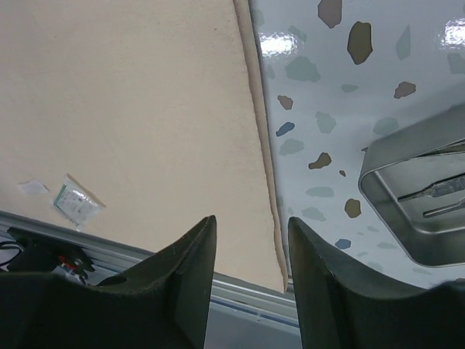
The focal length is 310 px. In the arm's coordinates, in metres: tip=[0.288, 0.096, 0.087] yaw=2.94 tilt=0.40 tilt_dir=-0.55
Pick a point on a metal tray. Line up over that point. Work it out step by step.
Metal tray: at (458, 237)
Where the gripper would land: (296, 137)
Error right in the image ~ 0.116 m
Error up in the image ~ -0.046 m
Image right, in the arm's axes = (cos(yaw), sin(yaw)) = (cos(2.94), sin(2.94)) = (-0.980, 0.200)
Image up, in the arm's axes = (-sin(yaw), cos(yaw)) = (-0.200, -0.980)
Move = error right * image right + error up * image up = 0.116 * (-0.980, 0.200) + (-0.046) * (-0.200, -0.980) = (-0.104, 0.068) m
Goal = tip + move = (0.288, 0.096) + (-0.104, 0.068) = (0.184, 0.164) m
Length of the move = sqrt((-0.104)**2 + 0.068**2) = 0.124 m
Lined up already (within 0.02 m)? 0.124 >= 0.02, so no
